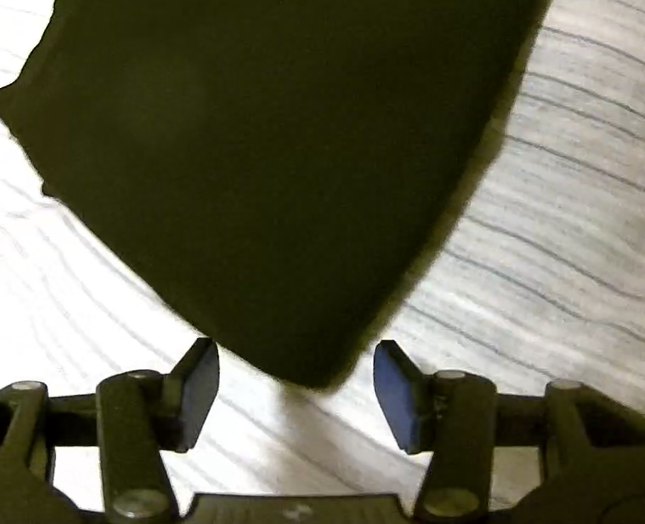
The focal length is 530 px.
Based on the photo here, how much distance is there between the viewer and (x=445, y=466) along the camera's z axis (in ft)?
0.247

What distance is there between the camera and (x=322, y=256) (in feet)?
0.737

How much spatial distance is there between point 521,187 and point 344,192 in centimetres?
7.4

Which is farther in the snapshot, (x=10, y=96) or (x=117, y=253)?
(x=10, y=96)

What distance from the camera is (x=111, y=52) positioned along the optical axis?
302 mm

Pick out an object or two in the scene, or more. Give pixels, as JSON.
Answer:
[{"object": "dark garment", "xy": [307, 69]}]

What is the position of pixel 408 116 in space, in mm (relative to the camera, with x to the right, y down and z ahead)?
(37, -62, 219)

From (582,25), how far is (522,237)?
0.101m

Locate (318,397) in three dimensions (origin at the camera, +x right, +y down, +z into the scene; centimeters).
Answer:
(-0.1, 5.7, 22.1)

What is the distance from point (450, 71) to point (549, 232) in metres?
0.081

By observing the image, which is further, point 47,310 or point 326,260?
point 47,310

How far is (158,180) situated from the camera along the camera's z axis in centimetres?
26.5

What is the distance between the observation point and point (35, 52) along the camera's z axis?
1.150 ft

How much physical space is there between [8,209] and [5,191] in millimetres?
16

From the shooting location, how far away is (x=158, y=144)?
0.269 metres

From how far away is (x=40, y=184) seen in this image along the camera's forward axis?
320 mm

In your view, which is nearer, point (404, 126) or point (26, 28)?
point (404, 126)

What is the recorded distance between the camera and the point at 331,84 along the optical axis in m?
0.234
